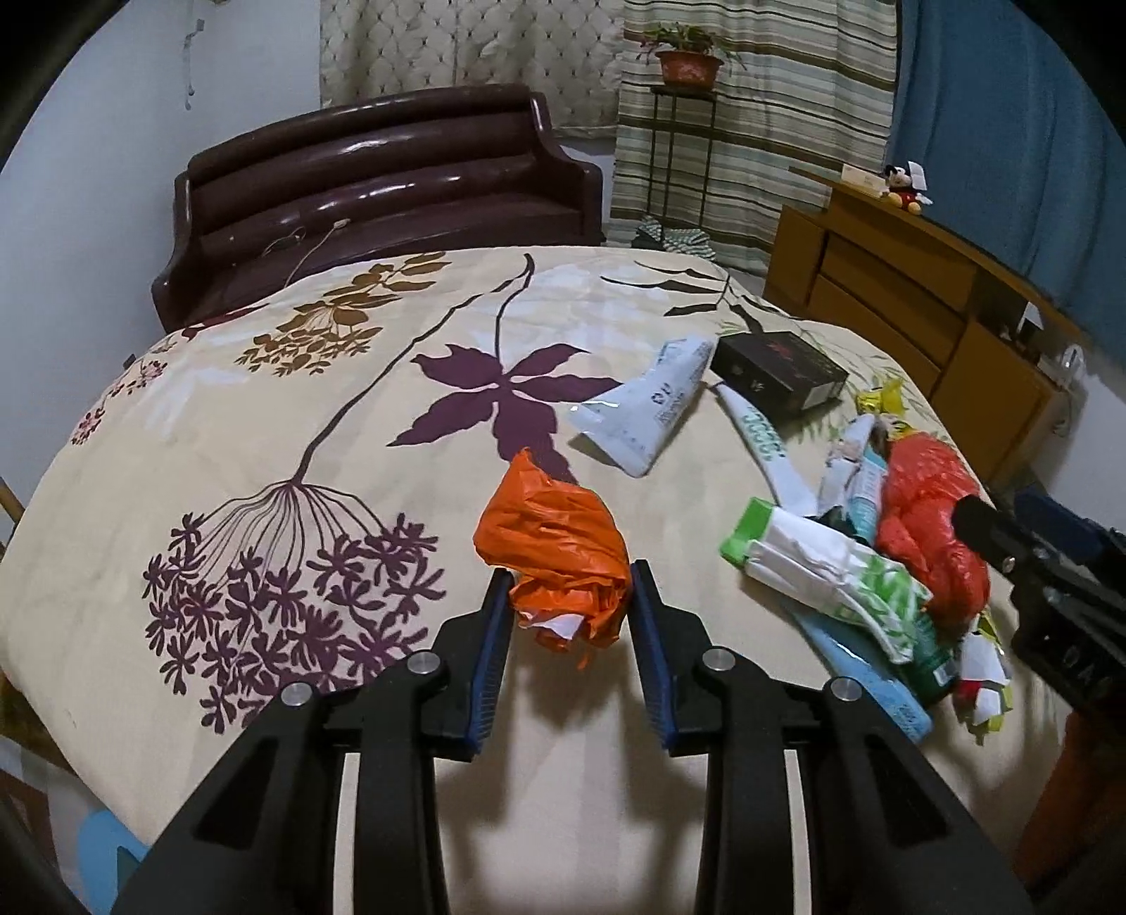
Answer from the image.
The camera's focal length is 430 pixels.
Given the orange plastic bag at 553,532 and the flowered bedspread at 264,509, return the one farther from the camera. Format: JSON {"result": "flowered bedspread"}
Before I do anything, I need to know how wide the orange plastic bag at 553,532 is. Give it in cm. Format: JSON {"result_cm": 3.0}
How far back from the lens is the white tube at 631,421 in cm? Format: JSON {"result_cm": 19.9}
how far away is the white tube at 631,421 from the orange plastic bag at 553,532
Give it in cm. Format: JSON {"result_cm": 10.1}
